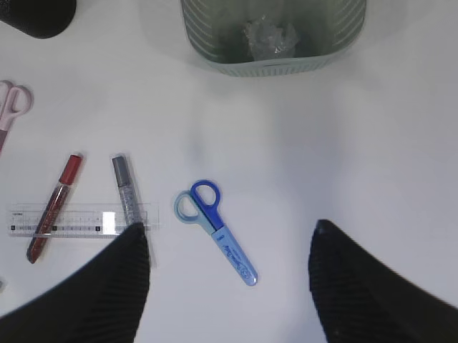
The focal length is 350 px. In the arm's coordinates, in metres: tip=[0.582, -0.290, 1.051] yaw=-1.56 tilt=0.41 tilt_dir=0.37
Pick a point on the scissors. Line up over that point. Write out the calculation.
Scissors: pixel (207, 217)
Going straight down, the gripper lands at: (258, 170)
Offset right in the image ≈ -0.054 m
Offset up in the image ≈ -0.050 m
Image right, in the arm's axes = (cos(yaw), sin(yaw)) = (cos(-1.56), sin(-1.56)) = (0.011, -1.000)
Image up, in the arm's axes = (-sin(yaw), cos(yaw)) = (1.000, 0.011)
Move = offset right × image right + offset up × image up = -0.054 × (0.011, -1.000) + (-0.050) × (1.000, 0.011) = (-0.051, 0.053) m
Goal = tip + move = (0.582, -0.290) + (-0.051, 0.053) = (0.531, -0.237) m
Length of the move = √((-0.051)² + 0.053²) = 0.074 m
Lined up before moving (within 0.02 m)? 0.074 ≥ 0.02, so no
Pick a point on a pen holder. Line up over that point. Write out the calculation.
Pen holder: pixel (40, 18)
Going straight down, the gripper lands at: (258, 170)
Offset right in the image ≈ -0.227 m
Offset up in the image ≈ 0.161 m
Image right, in the arm's axes = (cos(yaw), sin(yaw)) = (cos(-1.56), sin(-1.56)) = (0.011, -1.000)
Image up, in the arm's axes = (-sin(yaw), cos(yaw)) = (1.000, 0.011)
Move = offset right × image right + offset up × image up = -0.227 × (0.011, -1.000) + 0.161 × (1.000, 0.011) = (0.159, 0.229) m
Goal = tip + move = (0.582, -0.290) + (0.159, 0.229) = (0.741, -0.061) m
Length of the move = √(0.159² + 0.229²) = 0.279 m
Lined up before moving (within 0.02 m)? 0.279 ≥ 0.02, so no
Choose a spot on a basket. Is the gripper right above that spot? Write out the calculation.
Basket: pixel (331, 24)
Going straight down, the gripper lands at: (258, 170)
Offset right in the image ≈ 0.075 m
Offset up in the image ≈ 0.151 m
Image right, in the arm's axes = (cos(yaw), sin(yaw)) = (cos(-1.56), sin(-1.56)) = (0.011, -1.000)
Image up, in the arm's axes = (-sin(yaw), cos(yaw)) = (1.000, 0.011)
Move = offset right × image right + offset up × image up = 0.075 × (0.011, -1.000) + 0.151 × (1.000, 0.011) = (0.152, -0.073) m
Goal = tip + move = (0.582, -0.290) + (0.152, -0.073) = (0.734, -0.363) m
Length of the move = √(0.152² + (-0.073)²) = 0.169 m
Lined up (within 0.02 m)? 0.169 ≥ 0.02, so no
